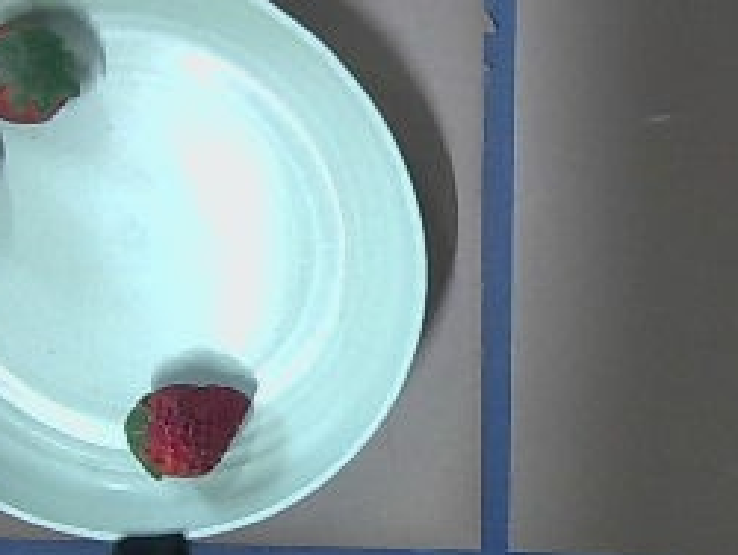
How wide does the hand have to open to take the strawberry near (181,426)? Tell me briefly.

Measured across, the strawberry near (181,426) comes to 0.034 m.

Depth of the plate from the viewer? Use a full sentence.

By my estimate, the plate is 0.445 m from the camera.

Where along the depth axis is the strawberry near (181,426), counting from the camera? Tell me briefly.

The strawberry near (181,426) sits 0.442 m from the camera.

